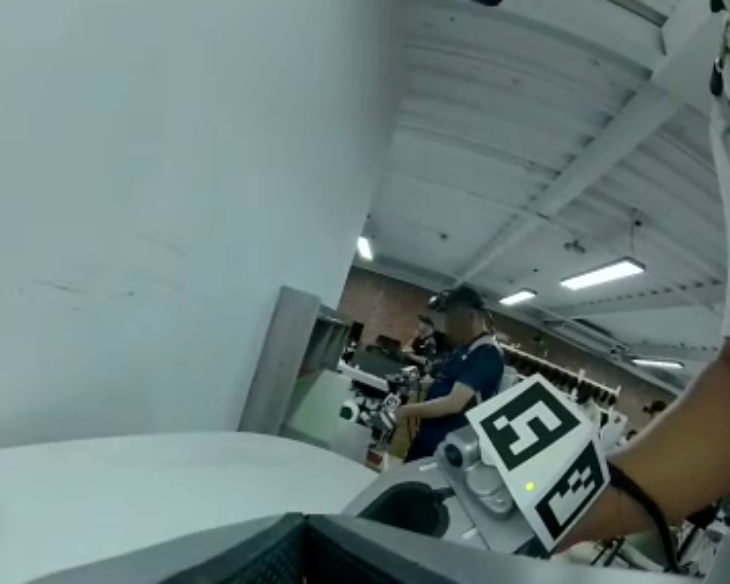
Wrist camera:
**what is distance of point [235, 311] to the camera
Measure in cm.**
71.1 cm

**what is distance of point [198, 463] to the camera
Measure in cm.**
33.6 cm

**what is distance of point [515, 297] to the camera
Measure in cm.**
484.6 cm

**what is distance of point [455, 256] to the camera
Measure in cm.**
496.3 cm

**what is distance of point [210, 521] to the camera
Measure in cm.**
24.1 cm

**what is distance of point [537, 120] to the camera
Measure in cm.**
195.6 cm

